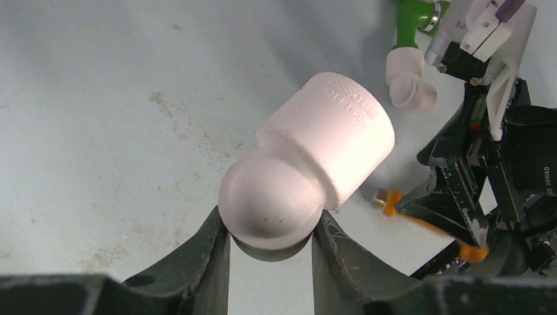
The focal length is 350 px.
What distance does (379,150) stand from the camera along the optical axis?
0.365 ft

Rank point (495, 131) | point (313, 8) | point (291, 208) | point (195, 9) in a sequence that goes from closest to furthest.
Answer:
point (291, 208) < point (495, 131) < point (195, 9) < point (313, 8)

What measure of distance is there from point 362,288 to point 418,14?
0.381 m

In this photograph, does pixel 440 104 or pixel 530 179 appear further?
pixel 440 104

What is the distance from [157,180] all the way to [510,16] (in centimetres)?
26.7

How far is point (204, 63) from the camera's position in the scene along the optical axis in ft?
1.089

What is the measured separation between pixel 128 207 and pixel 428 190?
0.237 m

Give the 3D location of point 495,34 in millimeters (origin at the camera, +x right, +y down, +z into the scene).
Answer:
(109, -61, 177)

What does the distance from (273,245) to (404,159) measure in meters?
0.300

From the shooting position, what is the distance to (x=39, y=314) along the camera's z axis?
0.102ft

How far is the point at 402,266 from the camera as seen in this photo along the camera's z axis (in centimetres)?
35.1

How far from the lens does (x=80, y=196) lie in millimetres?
283

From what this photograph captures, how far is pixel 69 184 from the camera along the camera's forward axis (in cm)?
28.2

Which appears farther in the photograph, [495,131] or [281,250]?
[495,131]

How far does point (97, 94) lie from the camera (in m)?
0.301

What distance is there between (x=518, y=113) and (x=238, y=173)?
7.92 inches

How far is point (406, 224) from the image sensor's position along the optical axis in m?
0.360

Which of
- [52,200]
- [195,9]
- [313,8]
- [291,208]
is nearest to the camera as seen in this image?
[291,208]

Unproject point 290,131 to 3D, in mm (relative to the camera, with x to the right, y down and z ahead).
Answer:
(3, -8, 104)

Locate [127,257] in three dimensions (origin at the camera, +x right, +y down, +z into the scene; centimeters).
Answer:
(-12.2, 8.1, 28.4)

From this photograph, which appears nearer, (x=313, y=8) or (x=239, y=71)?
(x=239, y=71)

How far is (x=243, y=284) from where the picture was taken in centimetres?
30.5

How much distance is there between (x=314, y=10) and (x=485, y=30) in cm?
22.7
